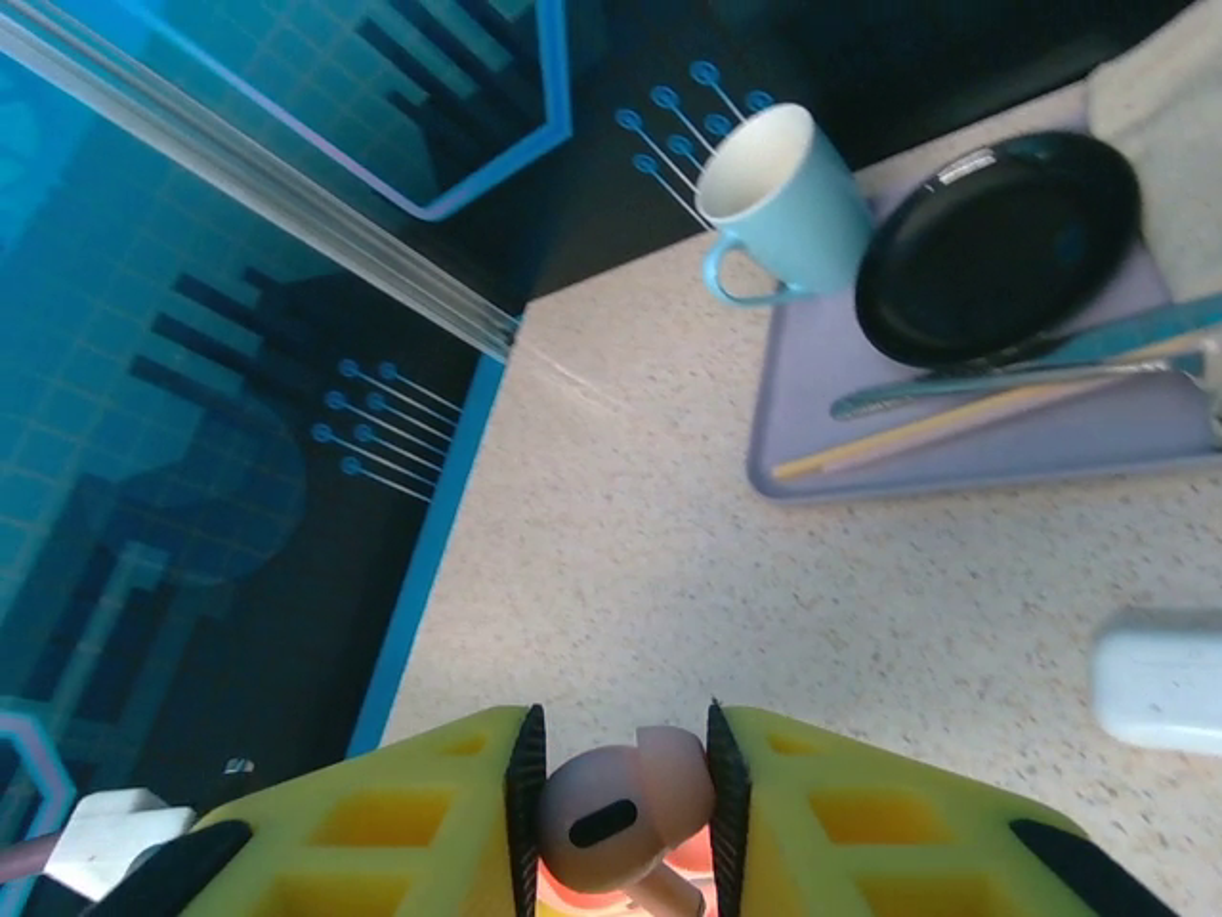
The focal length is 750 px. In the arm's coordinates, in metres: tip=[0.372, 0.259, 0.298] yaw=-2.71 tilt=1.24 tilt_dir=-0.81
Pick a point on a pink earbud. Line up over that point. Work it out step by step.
Pink earbud: pixel (621, 803)
Where the gripper would land: (624, 743)
Error right in the picture ≈ 0.003 m
Error up in the picture ≈ -0.008 m
Picture right, in the arm's axes = (cos(yaw), sin(yaw)) = (cos(-2.71), sin(-2.71)) = (-0.908, -0.418)
Picture up, in the arm's axes = (-sin(yaw), cos(yaw)) = (0.418, -0.908)
Move = error right × picture right + error up × picture up = 0.003 × (-0.908, -0.418) + (-0.008) × (0.418, -0.908) = (-0.006, 0.006) m
Goal = tip + move = (0.372, 0.259) + (-0.006, 0.006) = (0.366, 0.265) m
Length of the move = √((-0.006)² + 0.006²) = 0.008 m
Lined up before the move (within 0.02 m)? 0.008 < 0.02, so yes
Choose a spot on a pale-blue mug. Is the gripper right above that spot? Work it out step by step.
Pale-blue mug: pixel (778, 191)
Where the gripper would land: (624, 743)
Error right in the picture ≈ -0.035 m (as if seen from straight overhead; perspective puts the point's pixel right of the landing spot)
Error up in the picture ≈ 0.349 m
Picture right, in the arm's axes = (cos(yaw), sin(yaw)) = (cos(-2.71), sin(-2.71)) = (-0.908, -0.418)
Picture up, in the arm's axes = (-sin(yaw), cos(yaw)) = (0.418, -0.908)
Move = error right × picture right + error up × picture up = -0.035 × (-0.908, -0.418) + 0.349 × (0.418, -0.908) = (0.178, -0.302) m
Goal = tip + move = (0.372, 0.259) + (0.178, -0.302) = (0.550, -0.043) m
Length of the move = √(0.178² + (-0.302)²) = 0.351 m
Lined up (within 0.02 m)? 0.351 ≥ 0.02, so no
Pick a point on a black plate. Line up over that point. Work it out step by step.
Black plate: pixel (1007, 239)
Where the gripper would land: (624, 743)
Error right in the picture ≈ 0.048 m
Error up in the picture ≈ 0.320 m
Picture right, in the arm's axes = (cos(yaw), sin(yaw)) = (cos(-2.71), sin(-2.71)) = (-0.908, -0.418)
Picture up, in the arm's axes = (-sin(yaw), cos(yaw)) = (0.418, -0.908)
Move = error right × picture right + error up × picture up = 0.048 × (-0.908, -0.418) + 0.320 × (0.418, -0.908) = (0.090, -0.311) m
Goal = tip + move = (0.372, 0.259) + (0.090, -0.311) = (0.462, -0.052) m
Length of the move = √(0.090² + (-0.311)²) = 0.324 m
Lined up before the move (within 0.02 m)? 0.324 ≥ 0.02, so no
